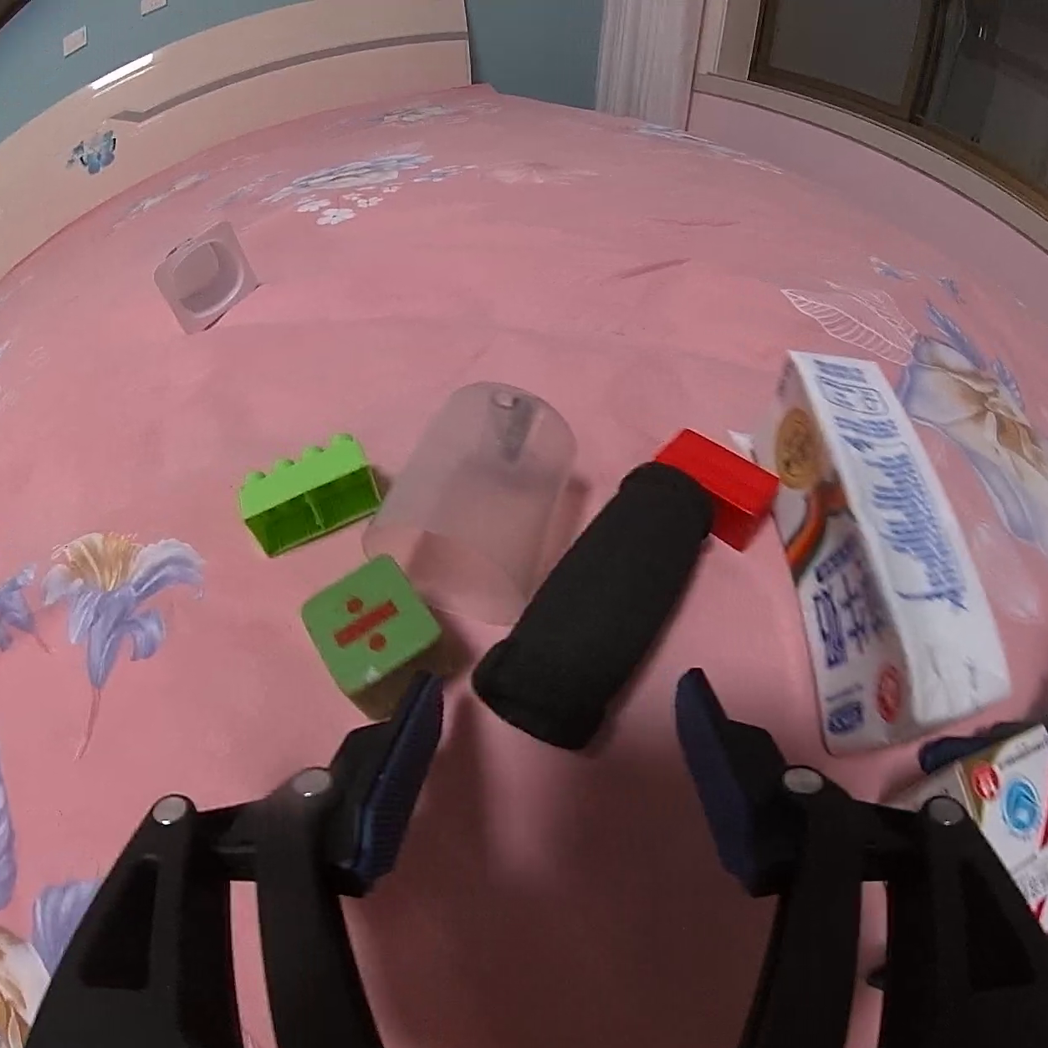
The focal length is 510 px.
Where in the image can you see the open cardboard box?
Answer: I can't see the open cardboard box here.
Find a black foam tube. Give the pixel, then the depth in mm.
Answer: x=600, y=595, 130mm
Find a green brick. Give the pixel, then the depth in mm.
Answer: x=307, y=502, 142mm
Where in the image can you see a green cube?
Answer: x=370, y=626
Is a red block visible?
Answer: Yes
